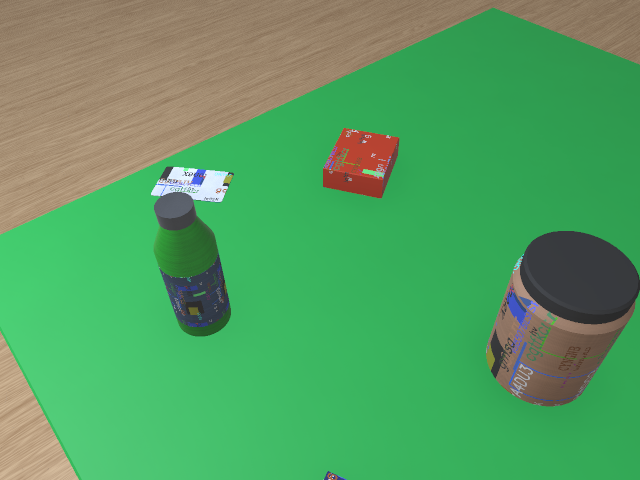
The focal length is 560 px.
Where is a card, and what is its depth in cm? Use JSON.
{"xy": [194, 183], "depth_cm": 65.8}
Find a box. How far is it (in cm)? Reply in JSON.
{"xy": [361, 163], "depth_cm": 63.4}
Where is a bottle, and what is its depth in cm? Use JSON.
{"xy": [190, 266], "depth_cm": 44.1}
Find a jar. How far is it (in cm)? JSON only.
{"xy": [561, 316], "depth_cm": 37.6}
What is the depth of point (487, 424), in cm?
44.5
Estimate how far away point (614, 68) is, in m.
0.83
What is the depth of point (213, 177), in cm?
66.6
